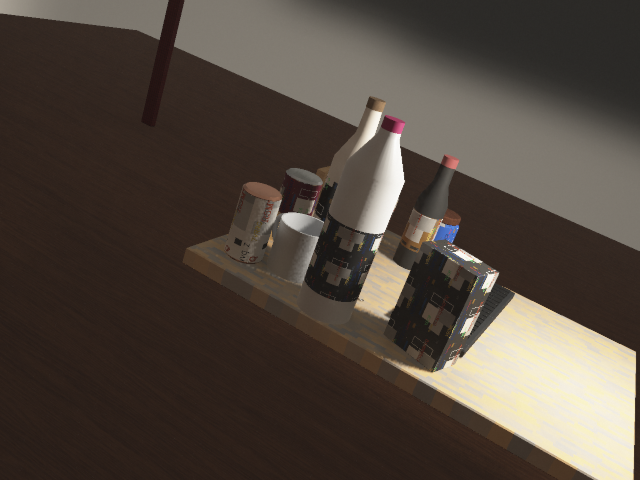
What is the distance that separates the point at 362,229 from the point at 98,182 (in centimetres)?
224.9

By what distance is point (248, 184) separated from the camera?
3.365 feet

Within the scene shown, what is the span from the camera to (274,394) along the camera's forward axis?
1885 mm

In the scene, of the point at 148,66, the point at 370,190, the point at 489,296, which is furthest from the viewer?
the point at 148,66

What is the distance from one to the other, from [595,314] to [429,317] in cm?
285.0

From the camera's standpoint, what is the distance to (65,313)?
1.911 meters

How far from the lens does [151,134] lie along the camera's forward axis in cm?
375.1

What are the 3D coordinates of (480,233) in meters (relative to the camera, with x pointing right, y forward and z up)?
(1.033, 4.113, 0.042)

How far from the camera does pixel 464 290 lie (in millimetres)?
878

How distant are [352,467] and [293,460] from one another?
0.167 m

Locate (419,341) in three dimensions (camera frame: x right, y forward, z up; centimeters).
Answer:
(14.5, 93.4, -14.8)

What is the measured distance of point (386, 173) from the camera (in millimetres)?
873

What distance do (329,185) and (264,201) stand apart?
151 mm

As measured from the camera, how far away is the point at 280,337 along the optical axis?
218.3 cm

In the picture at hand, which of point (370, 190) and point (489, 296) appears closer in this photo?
point (370, 190)

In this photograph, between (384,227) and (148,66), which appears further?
(148,66)

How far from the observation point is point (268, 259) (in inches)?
41.99
